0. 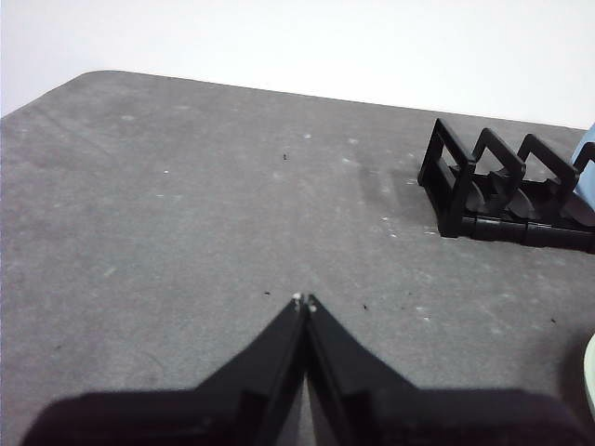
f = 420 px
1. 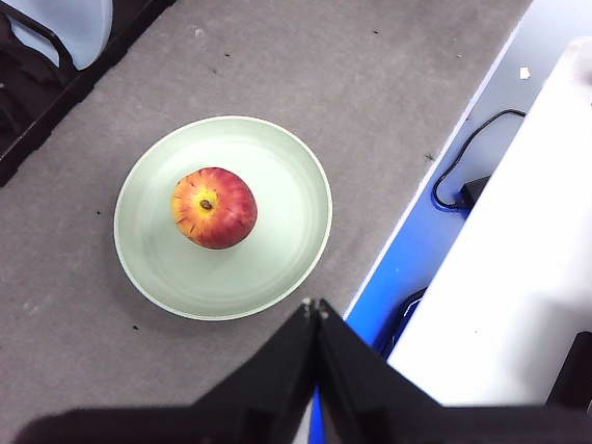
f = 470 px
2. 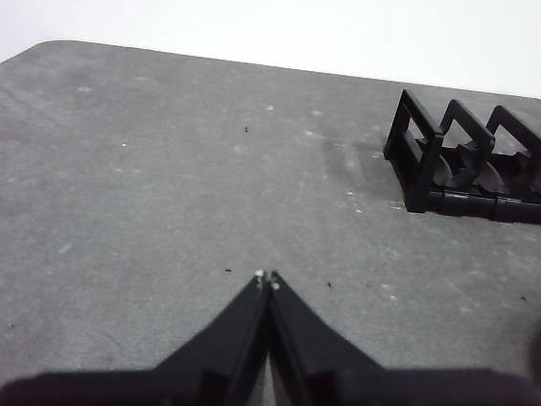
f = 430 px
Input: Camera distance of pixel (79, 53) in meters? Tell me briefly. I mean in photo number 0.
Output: The depth is 0.703 m.
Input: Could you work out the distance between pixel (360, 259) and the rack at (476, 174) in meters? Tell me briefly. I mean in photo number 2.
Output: Roughly 0.152 m in a straight line.
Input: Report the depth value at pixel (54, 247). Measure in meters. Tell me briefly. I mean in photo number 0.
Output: The depth is 0.326 m.
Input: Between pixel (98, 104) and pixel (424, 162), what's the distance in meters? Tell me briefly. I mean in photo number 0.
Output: Straight line: 0.442 m.
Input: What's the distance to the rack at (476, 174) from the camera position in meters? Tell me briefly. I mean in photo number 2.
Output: About 0.404 m from the camera.
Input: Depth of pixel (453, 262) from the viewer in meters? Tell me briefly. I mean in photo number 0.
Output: Pixel (453, 262) sits about 0.373 m away.
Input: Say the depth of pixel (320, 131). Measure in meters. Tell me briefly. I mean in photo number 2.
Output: That's 0.533 m.
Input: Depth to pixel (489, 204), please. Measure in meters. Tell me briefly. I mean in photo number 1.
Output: Around 0.438 m.
